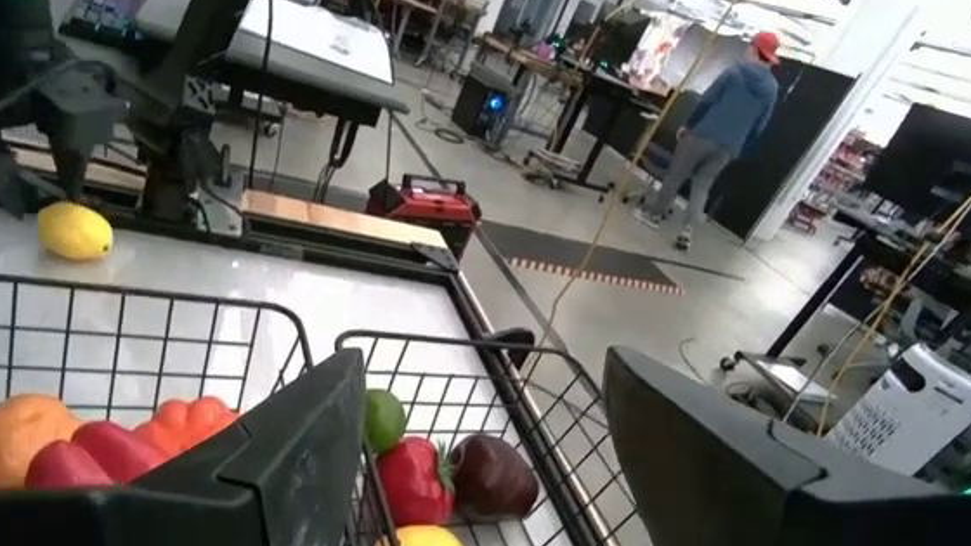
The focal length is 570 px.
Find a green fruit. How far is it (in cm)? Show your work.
Position in the image: (385, 420)
Edges: (384, 451), (387, 393)
Size in pixels = √((387 - 384)² + (451 - 393)²) = 58 px
Real size ≈ 4.4 cm
Distance from the camera = focal length · real size / size in pixels = 570 · 4.4 / 58 = 43.2 cm
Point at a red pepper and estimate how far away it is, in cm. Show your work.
Position in the image: (413, 467)
Edges: (408, 437), (422, 524)
Size in pixels = √((422 - 408)² + (524 - 437)²) = 88 px
Real size ≈ 6.4 cm
Distance from the camera = focal length · real size / size in pixels = 570 · 6.4 / 88 = 41.5 cm
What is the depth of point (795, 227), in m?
5.897
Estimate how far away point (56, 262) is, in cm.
56.2
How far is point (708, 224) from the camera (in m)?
6.102
